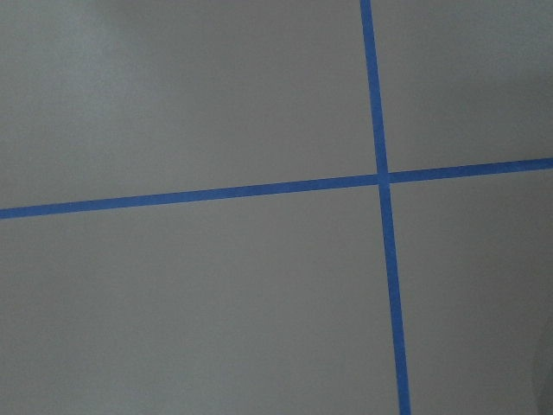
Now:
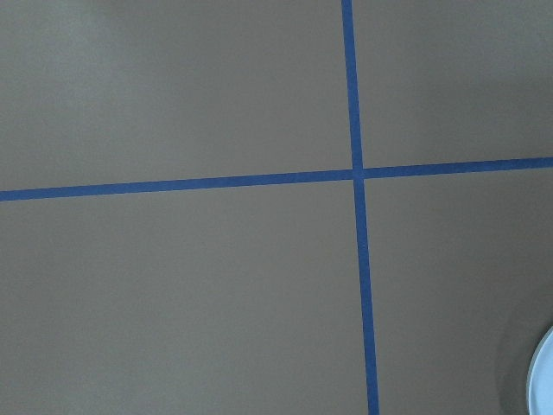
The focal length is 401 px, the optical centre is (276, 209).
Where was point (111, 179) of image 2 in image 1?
[128, 192]
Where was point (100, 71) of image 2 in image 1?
[115, 82]
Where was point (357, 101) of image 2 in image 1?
[379, 103]
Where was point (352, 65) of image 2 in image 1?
[373, 66]
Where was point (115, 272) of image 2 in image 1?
[135, 287]
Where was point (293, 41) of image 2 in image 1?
[311, 44]
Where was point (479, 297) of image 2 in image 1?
[516, 304]
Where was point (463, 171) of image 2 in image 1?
[493, 172]
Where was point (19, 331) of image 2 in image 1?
[39, 350]
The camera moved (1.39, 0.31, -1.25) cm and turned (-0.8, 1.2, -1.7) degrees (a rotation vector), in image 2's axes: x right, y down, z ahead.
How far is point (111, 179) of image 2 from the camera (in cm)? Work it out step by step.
Match in image 1: (128, 192)
Lens distortion: small
Without the rotation = (128, 192) rotated by (0.8, -1.2, 1.7) degrees = (119, 182)
Disparity in x = 119 - 111 = 8 px, too small to triangulate
Depth by eye ~ 40.4 cm
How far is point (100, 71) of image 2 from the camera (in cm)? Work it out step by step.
Match in image 1: (115, 82)
Lens distortion: small
Without the rotation = (115, 82) rotated by (0.8, -1.2, 1.7) degrees = (108, 70)
Disparity in x = 108 - 100 = 8 px, too small to triangulate
Depth by eye ~ 41.0 cm
